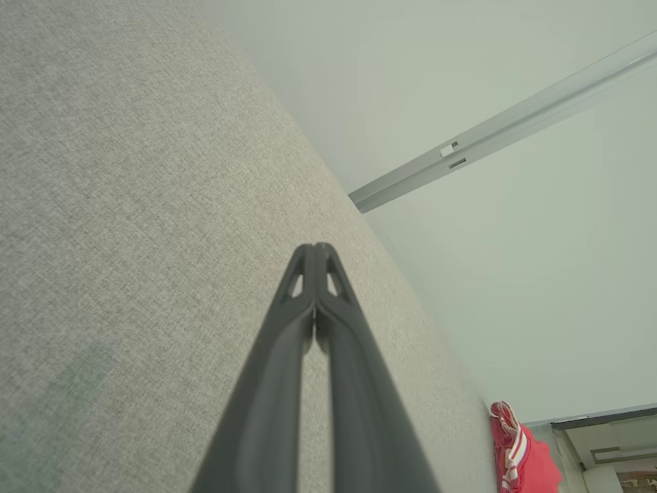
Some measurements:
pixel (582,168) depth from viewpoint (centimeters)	63.7
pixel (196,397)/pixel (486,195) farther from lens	pixel (486,195)
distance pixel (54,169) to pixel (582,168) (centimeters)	78.5
